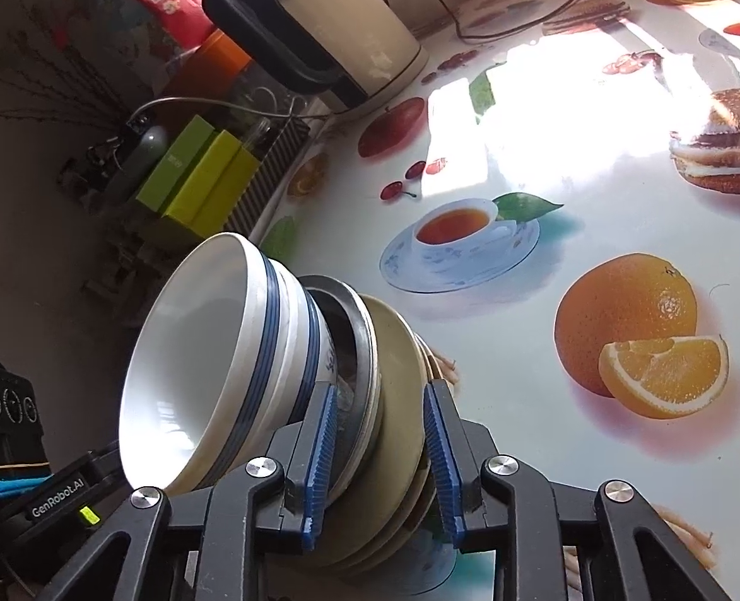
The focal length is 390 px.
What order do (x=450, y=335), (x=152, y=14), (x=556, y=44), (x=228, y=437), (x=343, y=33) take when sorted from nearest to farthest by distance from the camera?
(x=228, y=437)
(x=450, y=335)
(x=556, y=44)
(x=343, y=33)
(x=152, y=14)

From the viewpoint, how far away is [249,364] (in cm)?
10.3

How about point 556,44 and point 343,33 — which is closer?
point 556,44

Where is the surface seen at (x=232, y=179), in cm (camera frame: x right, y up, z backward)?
(-19.1, 16.6, -49.4)

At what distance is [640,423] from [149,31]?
2.414 feet

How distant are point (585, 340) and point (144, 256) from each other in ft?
2.620

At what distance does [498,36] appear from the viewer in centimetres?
31.5

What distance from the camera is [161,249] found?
0.654m

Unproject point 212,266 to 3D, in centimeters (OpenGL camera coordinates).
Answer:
(-7.1, 1.5, -16.4)

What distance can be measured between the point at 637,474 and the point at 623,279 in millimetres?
83

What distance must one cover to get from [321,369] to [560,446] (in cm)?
9.7

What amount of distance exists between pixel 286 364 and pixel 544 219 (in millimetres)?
151

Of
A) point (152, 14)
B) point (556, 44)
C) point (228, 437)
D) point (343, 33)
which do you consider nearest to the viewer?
point (228, 437)

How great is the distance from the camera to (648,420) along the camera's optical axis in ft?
0.365

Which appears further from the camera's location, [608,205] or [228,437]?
[608,205]

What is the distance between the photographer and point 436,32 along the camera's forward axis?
43.1 centimetres

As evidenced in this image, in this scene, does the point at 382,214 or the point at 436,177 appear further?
the point at 382,214

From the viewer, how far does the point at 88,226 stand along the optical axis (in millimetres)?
832

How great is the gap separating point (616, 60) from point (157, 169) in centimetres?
52.9

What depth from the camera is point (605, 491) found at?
6.4 cm

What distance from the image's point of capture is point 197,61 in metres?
0.454

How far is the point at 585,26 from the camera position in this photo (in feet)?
0.770

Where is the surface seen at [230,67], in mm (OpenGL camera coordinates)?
(-210, 347, -476)
